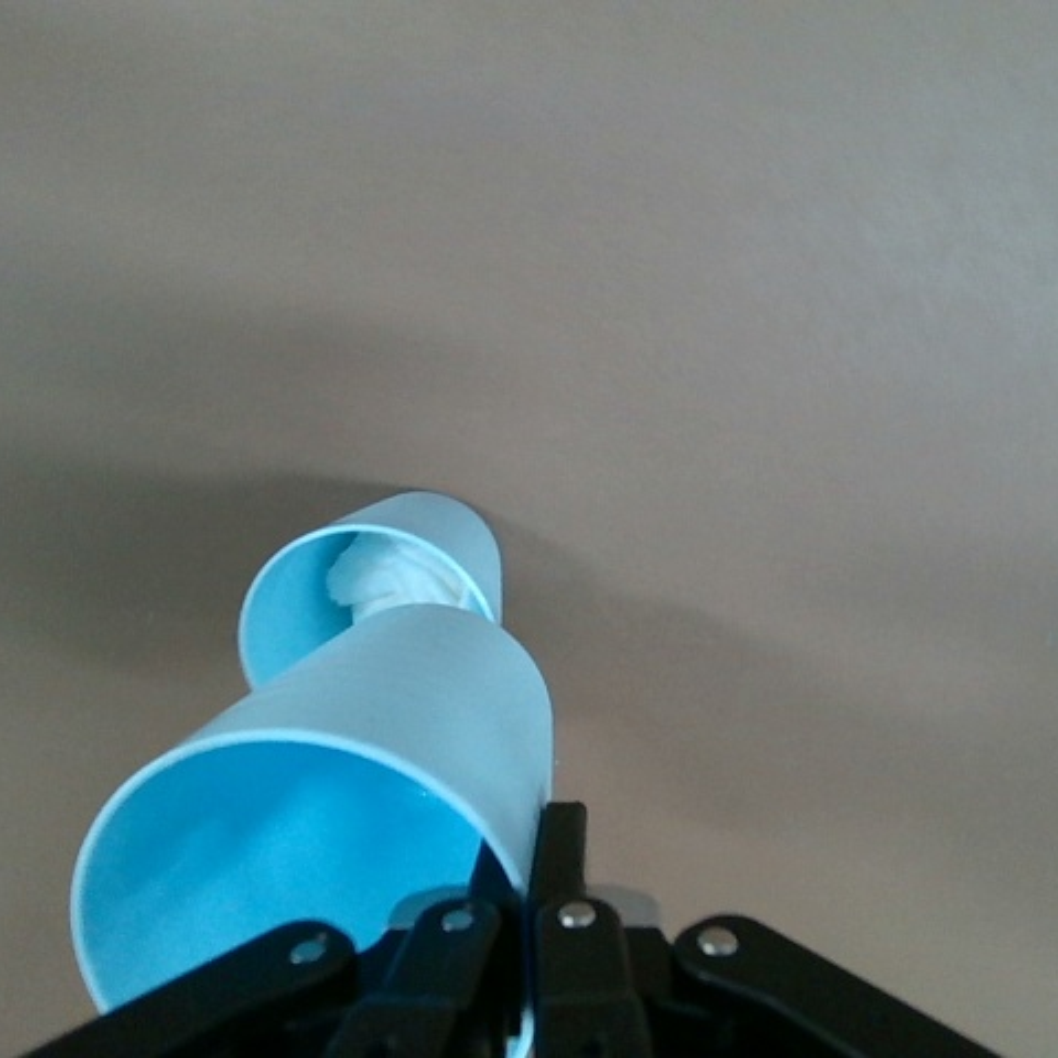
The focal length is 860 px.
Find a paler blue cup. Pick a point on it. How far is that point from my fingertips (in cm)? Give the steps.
Where the fingertips would meet: at (540, 843), depth ≈ 16.4 cm
Paler blue cup: at (382, 750), depth ≈ 12.1 cm
Ahead = object depth - fingertip depth = 12.1 - 16.4 = -4.3 cm
Right of the fingertips ≈ -2.0 cm
Down from the fingertips ≈ -2.9 cm
Total distance = √(ahead² + right² + down²) = √((-4.3)² + (-2.0)² + (-2.9)²) = 5.6 cm
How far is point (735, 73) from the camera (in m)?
0.274
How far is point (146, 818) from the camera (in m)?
0.137
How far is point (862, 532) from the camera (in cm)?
31.4
